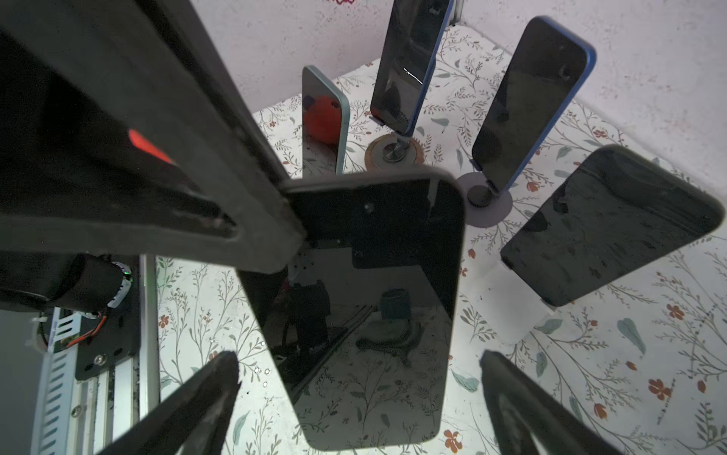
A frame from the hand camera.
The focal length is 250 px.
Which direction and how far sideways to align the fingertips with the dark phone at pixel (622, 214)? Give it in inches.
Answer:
right: 7.0
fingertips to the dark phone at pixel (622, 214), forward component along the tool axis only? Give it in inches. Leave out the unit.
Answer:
3.6
